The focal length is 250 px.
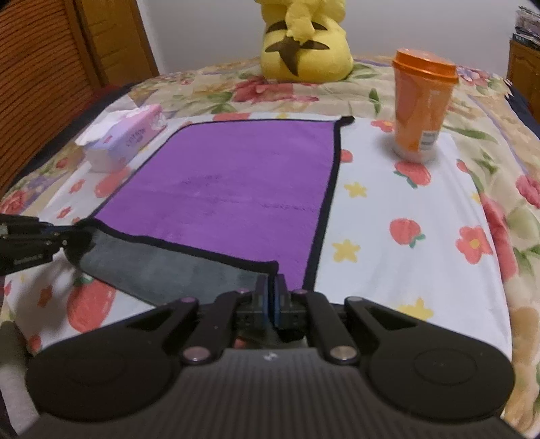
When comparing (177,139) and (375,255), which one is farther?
(177,139)

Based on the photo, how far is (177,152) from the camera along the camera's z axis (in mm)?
366

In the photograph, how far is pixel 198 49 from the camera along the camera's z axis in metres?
1.450

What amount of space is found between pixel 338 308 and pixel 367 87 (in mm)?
579

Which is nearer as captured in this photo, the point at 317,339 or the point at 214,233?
the point at 317,339

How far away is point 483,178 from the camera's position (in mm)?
262

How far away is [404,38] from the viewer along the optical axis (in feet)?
3.430

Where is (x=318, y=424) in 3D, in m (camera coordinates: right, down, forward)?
(0.008, 0.037, 0.034)

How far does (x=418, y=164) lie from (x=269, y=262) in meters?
0.231

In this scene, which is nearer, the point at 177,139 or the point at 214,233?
the point at 214,233

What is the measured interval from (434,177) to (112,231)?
400 millimetres

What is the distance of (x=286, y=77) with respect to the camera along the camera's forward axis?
0.543 metres

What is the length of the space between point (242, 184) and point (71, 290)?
0.247 meters

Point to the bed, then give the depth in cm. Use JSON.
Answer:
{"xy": [405, 209], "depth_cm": 23.3}

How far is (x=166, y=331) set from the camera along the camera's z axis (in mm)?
64

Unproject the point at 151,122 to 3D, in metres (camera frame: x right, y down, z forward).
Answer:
(-0.234, -0.194, 0.417)

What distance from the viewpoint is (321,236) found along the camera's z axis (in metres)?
0.222

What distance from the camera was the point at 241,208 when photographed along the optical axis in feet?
0.848
